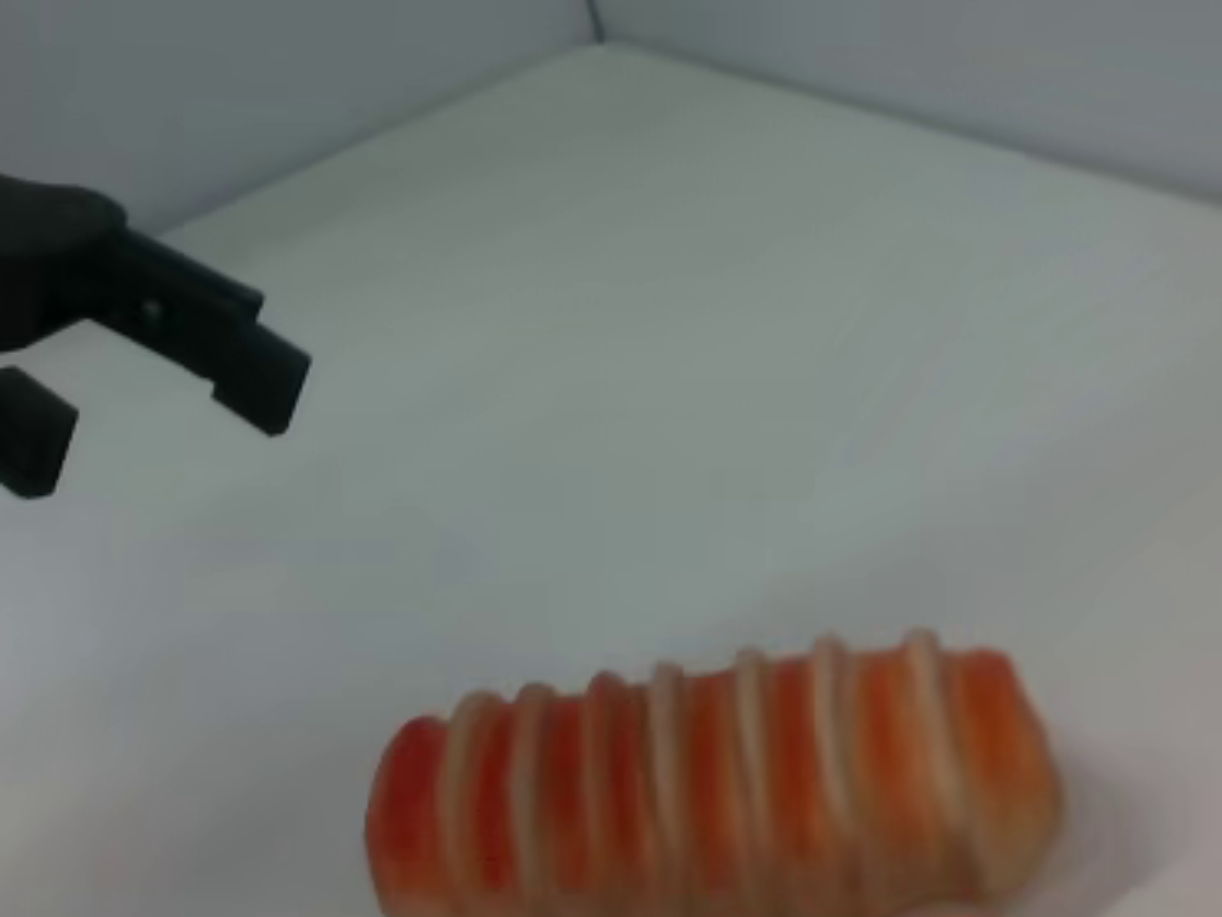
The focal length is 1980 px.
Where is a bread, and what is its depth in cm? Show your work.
Pixel: (714, 793)
Opposite edges: (370, 857), (1052, 753)
Size in the image = sqrt((1052 - 370)^2 + (857 - 753)^2) = 690 px
Actual size ≈ 14.3 cm
Distance = focal length * actual size / size in the image = 1980 * 14.3 / 690 = 41.0 cm
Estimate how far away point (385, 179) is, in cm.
89.8
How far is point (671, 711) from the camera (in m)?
0.424
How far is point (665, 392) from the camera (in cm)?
64.0
